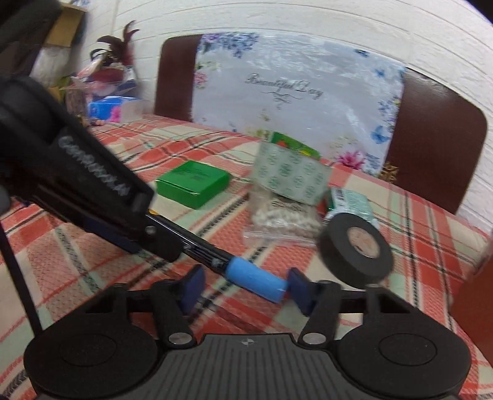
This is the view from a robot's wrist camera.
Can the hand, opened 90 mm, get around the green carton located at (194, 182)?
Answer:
Yes.
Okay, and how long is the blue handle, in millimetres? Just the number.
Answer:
40
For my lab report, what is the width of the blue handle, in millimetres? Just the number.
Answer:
16
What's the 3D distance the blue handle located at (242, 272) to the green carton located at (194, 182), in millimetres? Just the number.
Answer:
116
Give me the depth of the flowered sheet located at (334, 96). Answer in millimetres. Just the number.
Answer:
363
